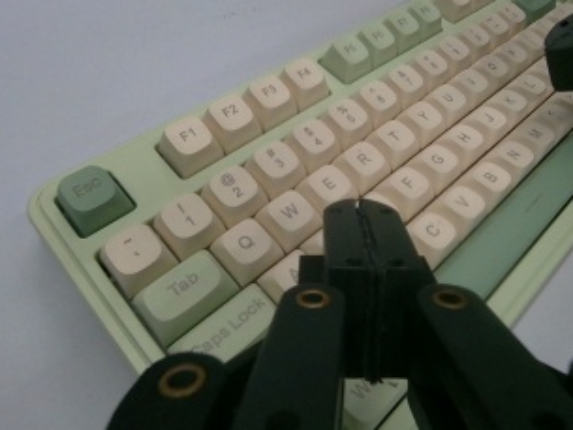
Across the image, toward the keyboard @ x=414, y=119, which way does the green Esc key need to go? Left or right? right
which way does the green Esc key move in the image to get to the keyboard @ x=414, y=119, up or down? up
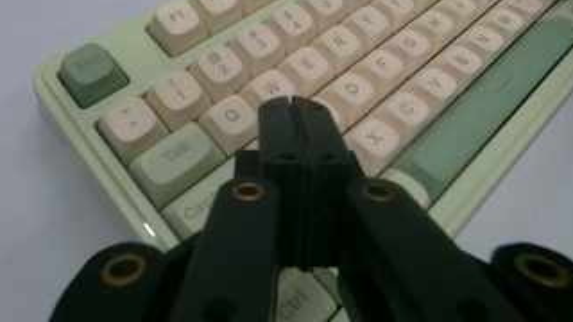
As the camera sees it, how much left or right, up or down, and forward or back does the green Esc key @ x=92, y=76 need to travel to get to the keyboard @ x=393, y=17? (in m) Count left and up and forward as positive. [-0.117, 0.029, 0.036]
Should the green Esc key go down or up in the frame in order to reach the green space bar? down
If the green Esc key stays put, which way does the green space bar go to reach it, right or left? left
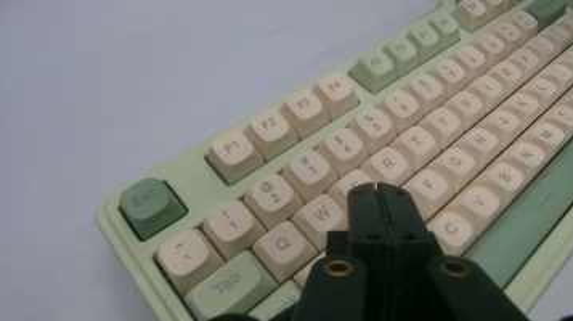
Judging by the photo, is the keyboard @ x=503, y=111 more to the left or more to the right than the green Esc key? right
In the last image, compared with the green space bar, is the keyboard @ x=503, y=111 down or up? up
